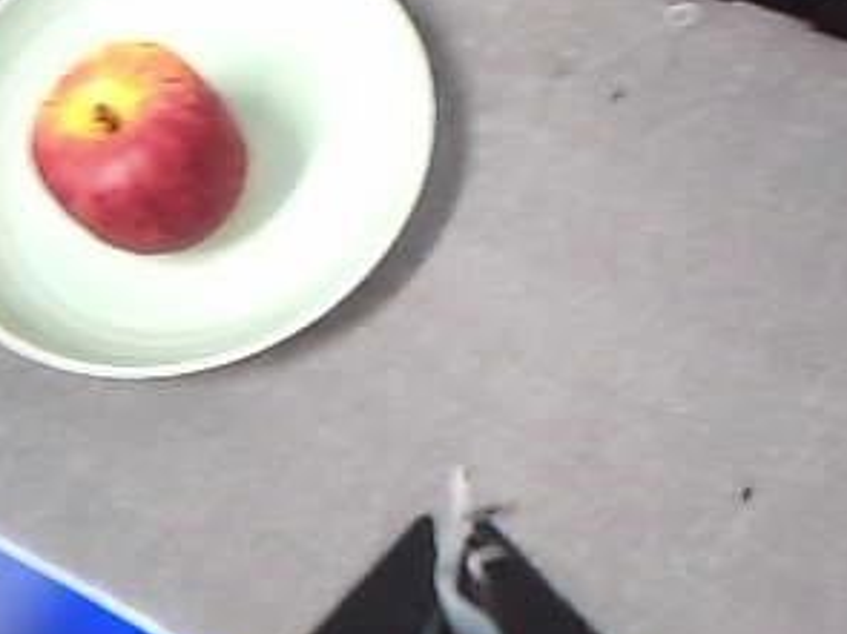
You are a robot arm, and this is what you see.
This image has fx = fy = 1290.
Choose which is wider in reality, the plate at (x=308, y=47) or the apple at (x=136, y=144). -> plate
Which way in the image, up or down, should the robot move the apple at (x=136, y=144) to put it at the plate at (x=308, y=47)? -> up
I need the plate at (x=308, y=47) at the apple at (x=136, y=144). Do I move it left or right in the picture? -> left
